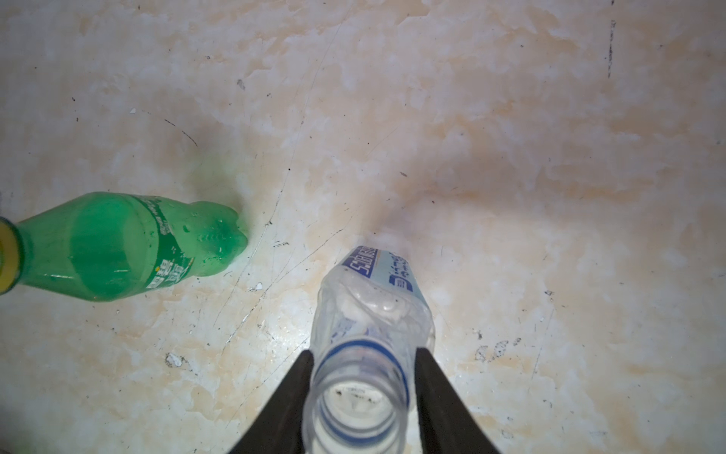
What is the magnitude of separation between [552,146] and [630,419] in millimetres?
208

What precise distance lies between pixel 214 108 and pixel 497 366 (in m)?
0.34

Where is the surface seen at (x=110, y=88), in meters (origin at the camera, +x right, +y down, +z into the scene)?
(-0.276, -0.136, 0.274)

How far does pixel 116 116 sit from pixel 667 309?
53.3 centimetres

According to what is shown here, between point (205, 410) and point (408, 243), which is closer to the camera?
point (408, 243)

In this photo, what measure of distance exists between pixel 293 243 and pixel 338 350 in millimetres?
170

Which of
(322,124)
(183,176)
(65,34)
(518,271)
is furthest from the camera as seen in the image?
(65,34)

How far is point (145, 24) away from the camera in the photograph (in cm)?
26.8

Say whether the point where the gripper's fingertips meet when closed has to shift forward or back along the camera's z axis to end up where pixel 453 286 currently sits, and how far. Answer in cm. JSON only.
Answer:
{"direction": "forward", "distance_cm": 12.3}

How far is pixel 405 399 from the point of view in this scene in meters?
0.08

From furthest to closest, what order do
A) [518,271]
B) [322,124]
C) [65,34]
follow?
1. [65,34]
2. [322,124]
3. [518,271]

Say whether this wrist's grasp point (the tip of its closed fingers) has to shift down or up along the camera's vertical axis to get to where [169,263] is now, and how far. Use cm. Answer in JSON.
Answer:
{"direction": "up", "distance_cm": 2.7}

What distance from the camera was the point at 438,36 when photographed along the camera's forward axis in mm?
222

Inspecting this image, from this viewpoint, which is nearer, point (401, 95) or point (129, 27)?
point (401, 95)

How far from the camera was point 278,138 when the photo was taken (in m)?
0.24

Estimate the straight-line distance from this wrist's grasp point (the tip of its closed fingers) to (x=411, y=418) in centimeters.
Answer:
17.2

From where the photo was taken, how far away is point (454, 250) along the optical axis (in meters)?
0.22

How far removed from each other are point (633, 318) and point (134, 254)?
34.8 centimetres

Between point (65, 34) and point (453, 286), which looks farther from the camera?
point (65, 34)

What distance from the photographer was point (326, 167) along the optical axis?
0.24 m

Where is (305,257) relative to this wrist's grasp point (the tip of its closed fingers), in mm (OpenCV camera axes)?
(-57, -20, 144)

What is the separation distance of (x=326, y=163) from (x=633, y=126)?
251 mm

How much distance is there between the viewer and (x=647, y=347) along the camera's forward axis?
0.644 ft

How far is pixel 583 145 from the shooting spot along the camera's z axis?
0.669ft

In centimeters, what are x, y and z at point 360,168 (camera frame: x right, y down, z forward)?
(-0.4, -4.7, 23.2)

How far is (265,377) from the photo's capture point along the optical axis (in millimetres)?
245

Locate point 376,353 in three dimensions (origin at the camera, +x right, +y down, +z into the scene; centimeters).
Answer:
(0.4, 3.9, 8.1)
